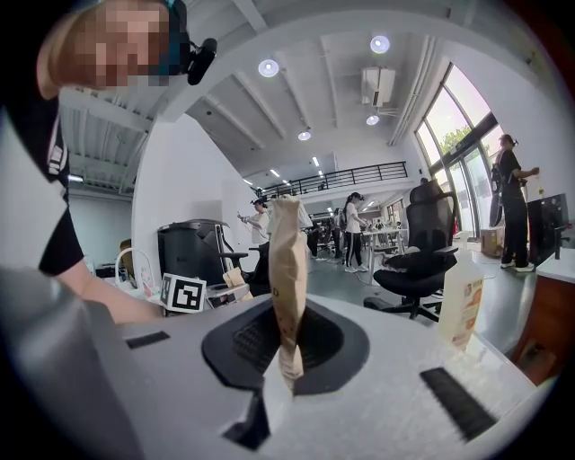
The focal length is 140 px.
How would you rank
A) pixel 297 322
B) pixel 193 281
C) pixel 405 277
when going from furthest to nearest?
pixel 405 277 → pixel 193 281 → pixel 297 322

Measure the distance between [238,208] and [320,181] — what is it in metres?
4.65

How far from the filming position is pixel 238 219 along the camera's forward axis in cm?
235.2

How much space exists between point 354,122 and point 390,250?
626.5 centimetres

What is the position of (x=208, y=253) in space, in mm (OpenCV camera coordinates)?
(-740, 251, 1134)

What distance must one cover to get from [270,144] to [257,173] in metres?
1.83

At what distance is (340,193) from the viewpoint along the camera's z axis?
17.369 feet

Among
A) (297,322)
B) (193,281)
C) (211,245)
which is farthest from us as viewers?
(211,245)

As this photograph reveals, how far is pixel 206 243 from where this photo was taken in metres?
1.12

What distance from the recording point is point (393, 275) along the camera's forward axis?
83.3 centimetres

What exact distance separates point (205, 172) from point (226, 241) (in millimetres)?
2116

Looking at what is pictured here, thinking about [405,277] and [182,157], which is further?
[182,157]

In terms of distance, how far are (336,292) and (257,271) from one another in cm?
121.1

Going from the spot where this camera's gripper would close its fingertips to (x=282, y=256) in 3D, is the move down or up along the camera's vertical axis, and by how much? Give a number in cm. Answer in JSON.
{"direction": "up", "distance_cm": 3.6}

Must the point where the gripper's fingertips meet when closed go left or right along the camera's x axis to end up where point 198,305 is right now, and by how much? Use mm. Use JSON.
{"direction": "left", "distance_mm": 161}

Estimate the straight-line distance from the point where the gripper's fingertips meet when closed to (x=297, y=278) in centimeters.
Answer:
4.4

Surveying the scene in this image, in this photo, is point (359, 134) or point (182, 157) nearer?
point (182, 157)

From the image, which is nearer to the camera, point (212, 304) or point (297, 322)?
point (297, 322)

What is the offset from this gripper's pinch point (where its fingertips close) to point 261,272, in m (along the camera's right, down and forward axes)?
(-0.219, 0.332, 0.982)

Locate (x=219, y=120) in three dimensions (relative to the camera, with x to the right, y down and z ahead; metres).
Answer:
(-2.783, -4.271, 4.269)

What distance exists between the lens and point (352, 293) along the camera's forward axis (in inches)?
61.78

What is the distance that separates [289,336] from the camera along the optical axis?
0.271ft

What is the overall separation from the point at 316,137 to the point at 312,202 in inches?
125.16

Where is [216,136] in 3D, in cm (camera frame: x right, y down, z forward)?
(-326.2, -407.2, 497.1)

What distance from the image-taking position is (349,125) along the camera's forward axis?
4852mm

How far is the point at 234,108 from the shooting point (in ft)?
13.38

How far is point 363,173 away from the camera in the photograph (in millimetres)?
5051
